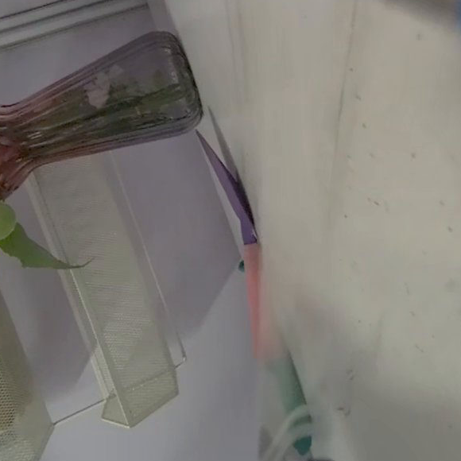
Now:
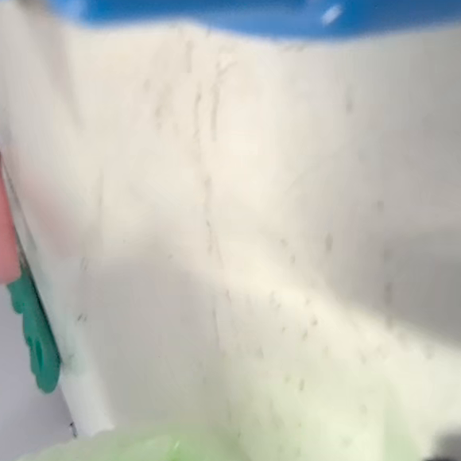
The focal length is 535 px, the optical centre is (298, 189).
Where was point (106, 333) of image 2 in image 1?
[374, 438]
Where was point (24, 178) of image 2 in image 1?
[287, 274]
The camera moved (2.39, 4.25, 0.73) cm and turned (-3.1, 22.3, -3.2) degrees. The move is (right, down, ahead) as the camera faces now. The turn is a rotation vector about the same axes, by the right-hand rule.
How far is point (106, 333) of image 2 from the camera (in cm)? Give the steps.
In image 1: (374, 438)
Lens distortion: small, but non-square pixels can throw off triangulation
Depth by eye ≈ 31.4 cm
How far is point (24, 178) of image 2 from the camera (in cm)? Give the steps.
In image 1: (287, 274)
Lens distortion: small, but non-square pixels can throw off triangulation
Depth by eye ≈ 38.0 cm
